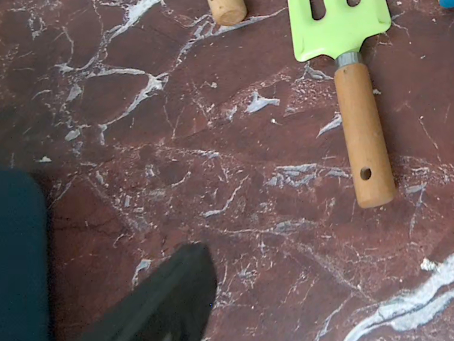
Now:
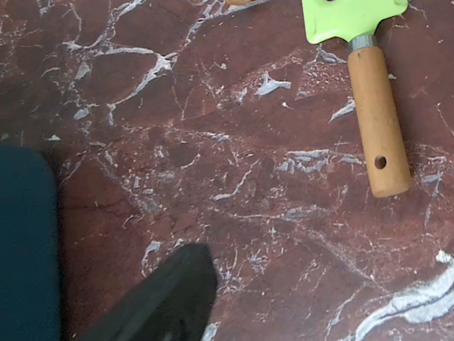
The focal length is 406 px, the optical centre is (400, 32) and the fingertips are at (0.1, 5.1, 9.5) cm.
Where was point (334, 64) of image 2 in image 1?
[321, 81]
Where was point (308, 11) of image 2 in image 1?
[296, 30]
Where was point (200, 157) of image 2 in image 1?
[191, 174]
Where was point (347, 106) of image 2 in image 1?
[334, 121]
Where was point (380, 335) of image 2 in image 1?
out of view
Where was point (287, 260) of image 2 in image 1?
[276, 274]
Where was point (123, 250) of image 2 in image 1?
[113, 269]
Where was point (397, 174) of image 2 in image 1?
[382, 184]
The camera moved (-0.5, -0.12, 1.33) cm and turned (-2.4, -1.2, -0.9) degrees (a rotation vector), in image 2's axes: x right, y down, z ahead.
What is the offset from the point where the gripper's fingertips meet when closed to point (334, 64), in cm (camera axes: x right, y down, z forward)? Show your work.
Same point in image 1: (321, 81)
Lens distortion: small
Corrected for the turn = (321, 81) rotated by (2.4, 1.2, 0.9) degrees = (329, 62)
Disparity in x = 329 - 334 = -5 px, too small to triangulate
Depth ≈ 27.3 cm
Right of the camera ≈ -4.5 cm
Down from the camera ≈ 2.0 cm
From the fingertips = (right, down, depth) - fingertips = (-4.5, 2.0, 27.3) - (0.1, 5.1, 9.5) = (-4.6, -3.1, 17.8) cm
Between the fingers? no
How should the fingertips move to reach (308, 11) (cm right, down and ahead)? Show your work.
Same point in image 1: (296, 30)
Lens distortion: small
Corrected for the turn = (296, 30) rotated by (2.4, 1.2, 0.9) degrees = (305, 11)
Disparity in x = 305 - 308 = -3 px, too small to triangulate
Depth ≈ 27.7 cm
Right of the camera = (x - centre x) · depth / focal length = (308 - 400) · 27.7 / 406 = -6.3 cm
Down from the camera = (y - centre y) · depth / focal length = (11 - 32) · 27.7 / 406 = -1.4 cm
From the fingertips = (right, down, depth) - fingertips = (-6.3, -1.4, 27.7) - (0.1, 5.1, 9.5) = (-6.4, -6.5, 18.2) cm
Between the fingers? no
